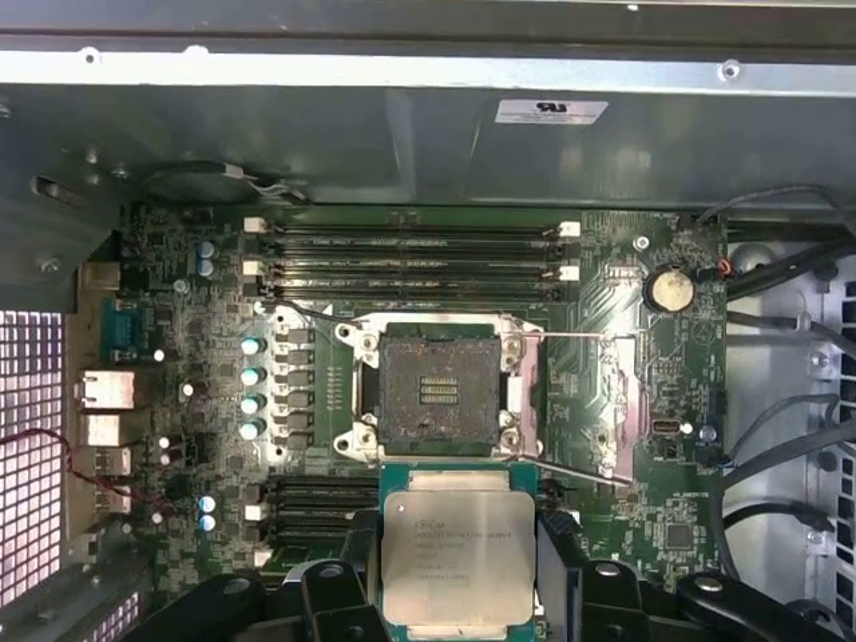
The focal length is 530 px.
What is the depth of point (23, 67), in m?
0.114
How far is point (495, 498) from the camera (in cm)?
14.9
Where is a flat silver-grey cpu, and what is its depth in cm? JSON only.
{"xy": [458, 554], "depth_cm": 14.8}
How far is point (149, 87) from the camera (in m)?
0.117
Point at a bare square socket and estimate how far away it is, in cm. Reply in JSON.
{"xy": [431, 388], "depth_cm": 26.1}
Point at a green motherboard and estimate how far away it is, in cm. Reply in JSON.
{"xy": [615, 268], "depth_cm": 26.4}
